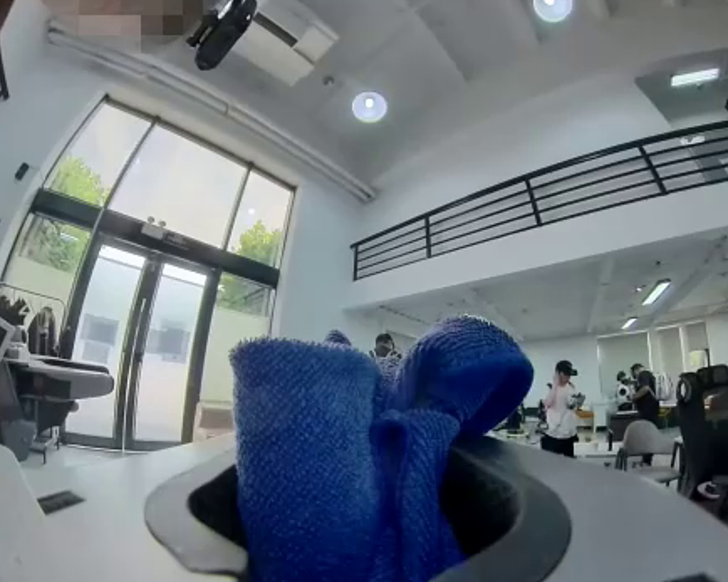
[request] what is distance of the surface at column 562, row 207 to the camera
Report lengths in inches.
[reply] 97.8
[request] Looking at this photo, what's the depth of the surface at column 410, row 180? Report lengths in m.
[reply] 4.382
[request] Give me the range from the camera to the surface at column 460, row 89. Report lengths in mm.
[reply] 3778
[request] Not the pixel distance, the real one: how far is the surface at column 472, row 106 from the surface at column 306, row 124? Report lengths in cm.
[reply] 297.5
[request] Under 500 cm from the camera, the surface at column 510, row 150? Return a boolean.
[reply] true
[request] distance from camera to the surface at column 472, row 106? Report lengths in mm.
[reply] 3635
